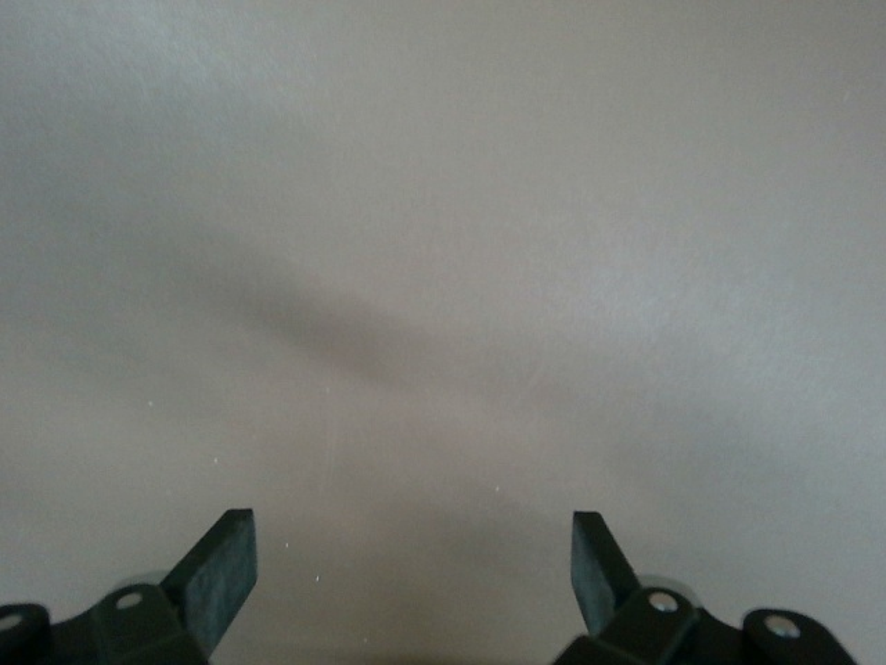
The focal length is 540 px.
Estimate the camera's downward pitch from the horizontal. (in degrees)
78

